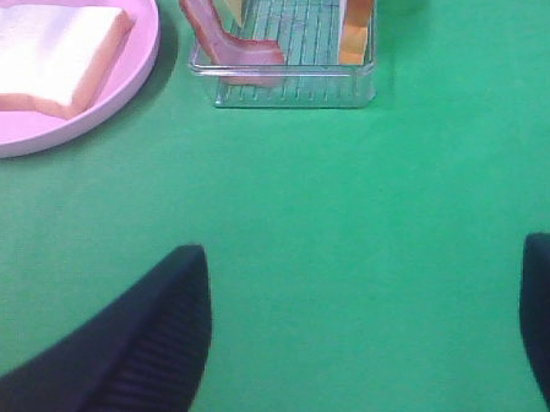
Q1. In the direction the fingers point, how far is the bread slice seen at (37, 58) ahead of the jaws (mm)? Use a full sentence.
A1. Counting only the direction the gripper points, the bread slice seen at (37, 58) is ahead of the jaw tips by 359 millimeters.

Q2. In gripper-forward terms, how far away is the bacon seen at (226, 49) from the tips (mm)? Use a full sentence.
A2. Measured along the approach axis, the fingertips are short of the bacon seen at (226, 49) by 359 millimeters.

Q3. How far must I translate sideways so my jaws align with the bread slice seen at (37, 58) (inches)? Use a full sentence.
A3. Compared with the fingertips, the bread slice seen at (37, 58) sits off to the side by 9.3 inches to the left.

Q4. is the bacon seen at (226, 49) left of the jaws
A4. yes

